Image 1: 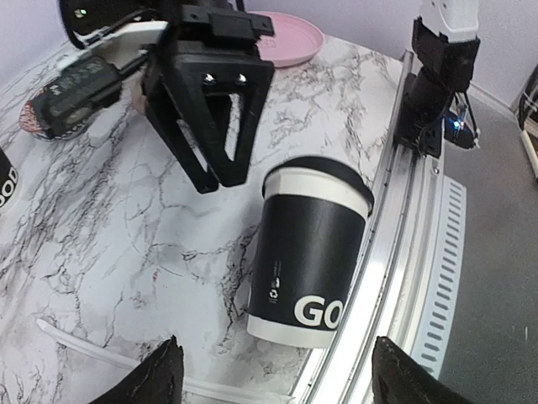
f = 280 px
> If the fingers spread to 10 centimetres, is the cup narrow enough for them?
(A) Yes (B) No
A
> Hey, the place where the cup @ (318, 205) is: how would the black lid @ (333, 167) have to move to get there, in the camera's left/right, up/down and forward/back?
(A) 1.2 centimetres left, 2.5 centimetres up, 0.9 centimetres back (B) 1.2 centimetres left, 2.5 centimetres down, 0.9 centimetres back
B
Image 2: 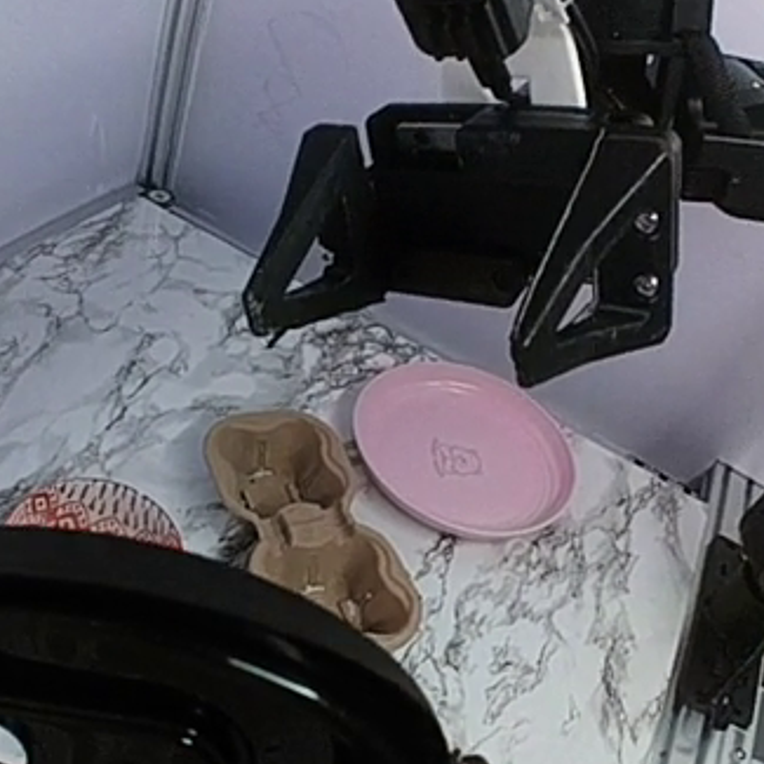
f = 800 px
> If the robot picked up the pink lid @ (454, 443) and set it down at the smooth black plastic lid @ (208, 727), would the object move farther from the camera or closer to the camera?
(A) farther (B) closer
B
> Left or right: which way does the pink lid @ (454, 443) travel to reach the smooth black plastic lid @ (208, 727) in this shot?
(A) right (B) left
B
